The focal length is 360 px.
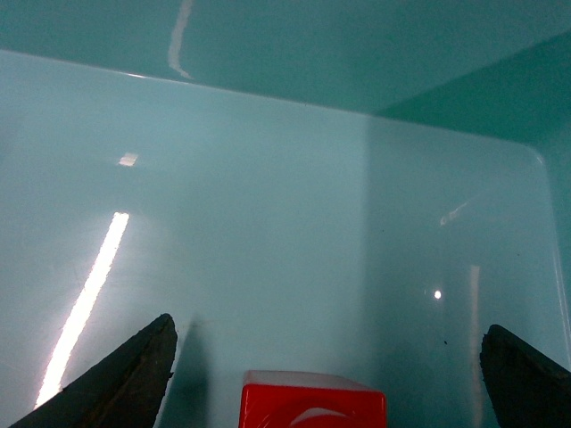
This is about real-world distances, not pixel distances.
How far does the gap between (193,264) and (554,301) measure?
124mm

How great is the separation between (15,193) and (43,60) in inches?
2.05

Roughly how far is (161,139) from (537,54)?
12.6 centimetres

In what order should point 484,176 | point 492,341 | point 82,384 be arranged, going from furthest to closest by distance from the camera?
point 484,176 → point 492,341 → point 82,384

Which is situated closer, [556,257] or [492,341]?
[492,341]

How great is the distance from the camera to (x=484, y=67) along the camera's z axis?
11.9 centimetres

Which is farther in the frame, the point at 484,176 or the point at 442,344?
the point at 484,176

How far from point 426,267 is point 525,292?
37mm

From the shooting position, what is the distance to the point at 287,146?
0.132 metres

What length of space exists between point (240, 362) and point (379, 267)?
0.054 meters

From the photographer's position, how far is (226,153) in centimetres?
12.8

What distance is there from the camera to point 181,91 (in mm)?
134

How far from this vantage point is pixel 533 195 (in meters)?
0.137

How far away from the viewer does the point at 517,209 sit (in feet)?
0.437

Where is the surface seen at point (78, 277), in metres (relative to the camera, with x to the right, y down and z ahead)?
(-0.064, 0.016, 0.110)

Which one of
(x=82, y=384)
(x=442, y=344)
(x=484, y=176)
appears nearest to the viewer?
(x=82, y=384)

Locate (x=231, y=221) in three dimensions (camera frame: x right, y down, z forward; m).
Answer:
(-0.019, -0.001, 0.121)

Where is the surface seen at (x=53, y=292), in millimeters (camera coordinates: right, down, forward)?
(-70, 20, 108)

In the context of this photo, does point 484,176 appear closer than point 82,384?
No

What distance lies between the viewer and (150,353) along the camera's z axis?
8.3 centimetres

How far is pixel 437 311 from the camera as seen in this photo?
0.118 meters

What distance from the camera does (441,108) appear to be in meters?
0.135

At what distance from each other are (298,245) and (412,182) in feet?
0.162
